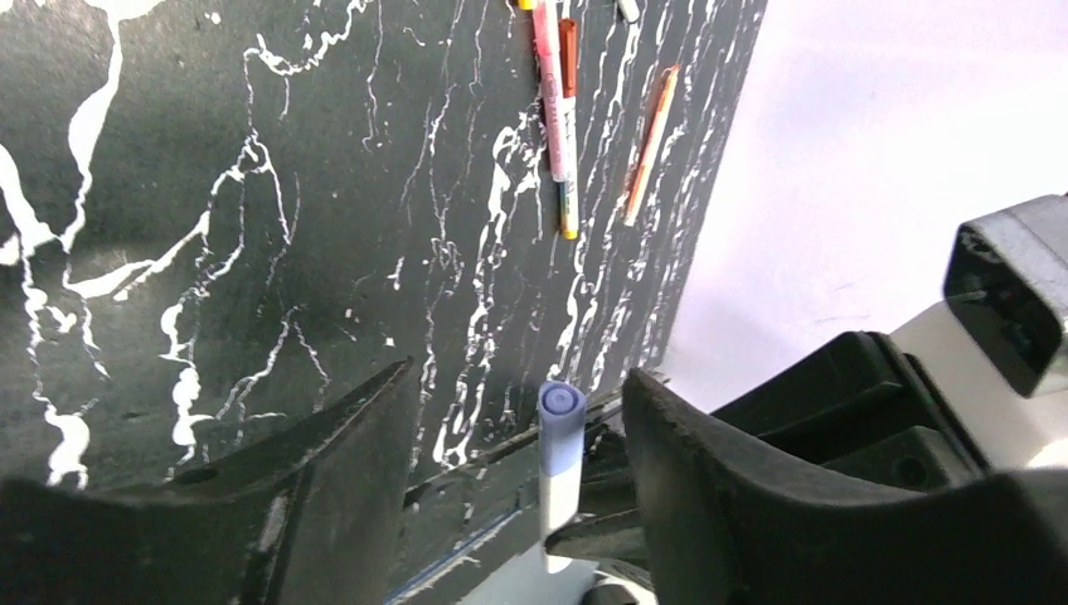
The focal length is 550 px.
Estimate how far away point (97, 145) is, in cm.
14.1
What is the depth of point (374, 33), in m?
0.205
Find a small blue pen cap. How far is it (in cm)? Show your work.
Position in the image: (562, 400)
Opposite edges: (540, 428), (583, 428)
Size in pixels = 583 - 540 = 43 px
Real size ≈ 1.2 cm
Depth = focal length × real size / size in pixels = 550 × 1.2 / 43 = 15.3 cm
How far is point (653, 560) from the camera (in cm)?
11.1
